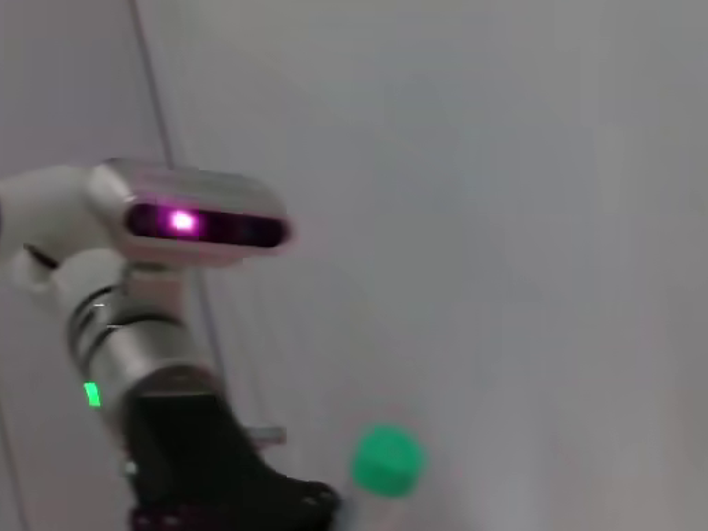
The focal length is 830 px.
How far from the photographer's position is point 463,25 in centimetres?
77.7

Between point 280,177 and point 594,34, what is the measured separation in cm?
56.1

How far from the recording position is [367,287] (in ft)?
3.293

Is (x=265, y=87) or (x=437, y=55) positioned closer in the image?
(x=437, y=55)

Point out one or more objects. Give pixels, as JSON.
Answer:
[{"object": "tube", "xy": [360, 527]}]

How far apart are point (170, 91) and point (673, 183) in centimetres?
97.4

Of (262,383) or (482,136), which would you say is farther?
(262,383)

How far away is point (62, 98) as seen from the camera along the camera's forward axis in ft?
4.254

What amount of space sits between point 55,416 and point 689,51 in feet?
3.095

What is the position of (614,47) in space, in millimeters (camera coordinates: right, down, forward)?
(200, -168, 639)

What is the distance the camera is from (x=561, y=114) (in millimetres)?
693

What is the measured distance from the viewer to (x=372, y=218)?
96.4 cm

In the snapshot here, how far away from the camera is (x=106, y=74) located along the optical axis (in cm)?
133.0

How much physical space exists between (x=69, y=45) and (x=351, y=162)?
591 mm

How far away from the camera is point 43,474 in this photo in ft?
3.784

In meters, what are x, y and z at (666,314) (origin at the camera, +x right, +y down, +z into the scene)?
(0.240, 0.038, 0.634)

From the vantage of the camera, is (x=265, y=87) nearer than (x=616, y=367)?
No

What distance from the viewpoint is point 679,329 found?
0.624m
